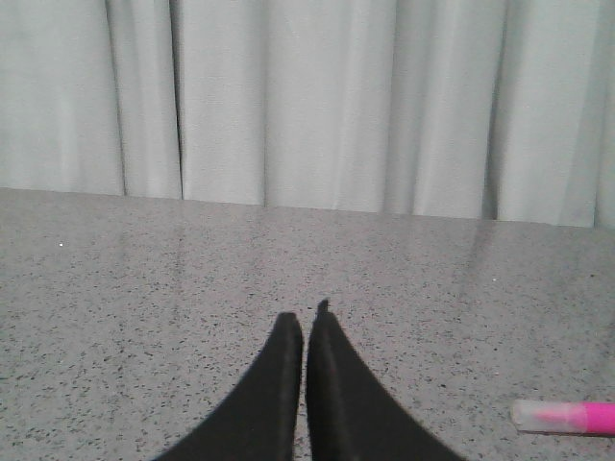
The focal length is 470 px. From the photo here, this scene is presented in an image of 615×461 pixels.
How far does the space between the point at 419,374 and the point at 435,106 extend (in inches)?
15.37

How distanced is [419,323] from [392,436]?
1.000 ft

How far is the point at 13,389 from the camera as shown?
10.17 inches

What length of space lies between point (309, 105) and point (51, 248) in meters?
0.342

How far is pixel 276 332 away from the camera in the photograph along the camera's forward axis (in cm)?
9.9

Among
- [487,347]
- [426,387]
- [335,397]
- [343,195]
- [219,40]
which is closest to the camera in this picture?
[335,397]

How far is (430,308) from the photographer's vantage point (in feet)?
1.250

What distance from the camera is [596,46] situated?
56.8 centimetres

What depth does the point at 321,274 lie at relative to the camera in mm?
431

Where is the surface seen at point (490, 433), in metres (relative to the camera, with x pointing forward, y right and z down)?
(0.253, 0.096, 0.117)

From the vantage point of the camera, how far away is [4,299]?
1.149ft

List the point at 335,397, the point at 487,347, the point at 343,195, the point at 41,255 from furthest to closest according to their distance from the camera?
the point at 343,195
the point at 41,255
the point at 487,347
the point at 335,397

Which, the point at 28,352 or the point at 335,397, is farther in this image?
the point at 28,352

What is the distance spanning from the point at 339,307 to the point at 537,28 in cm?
44.6

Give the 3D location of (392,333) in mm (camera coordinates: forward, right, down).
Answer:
(340, 60, 88)

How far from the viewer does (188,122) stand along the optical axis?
0.593 metres

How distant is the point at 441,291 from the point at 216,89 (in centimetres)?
35.6

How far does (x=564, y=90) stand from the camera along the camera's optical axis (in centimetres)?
59.2

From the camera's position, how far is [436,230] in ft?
1.905

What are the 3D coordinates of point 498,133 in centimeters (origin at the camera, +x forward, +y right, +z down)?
(64.1, 25.5, -10.4)

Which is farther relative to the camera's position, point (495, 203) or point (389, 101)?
point (495, 203)

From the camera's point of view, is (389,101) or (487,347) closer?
(487,347)

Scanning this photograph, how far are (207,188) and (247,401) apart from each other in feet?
1.852
